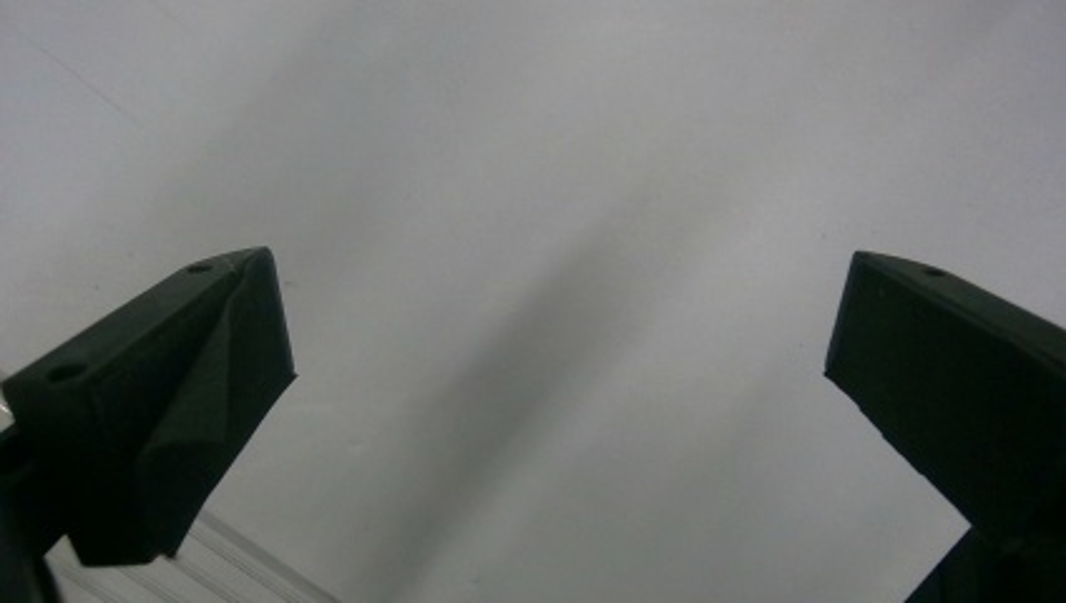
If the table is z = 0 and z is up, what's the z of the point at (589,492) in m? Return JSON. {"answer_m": 0.000}
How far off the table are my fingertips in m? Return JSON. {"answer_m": 0.055}
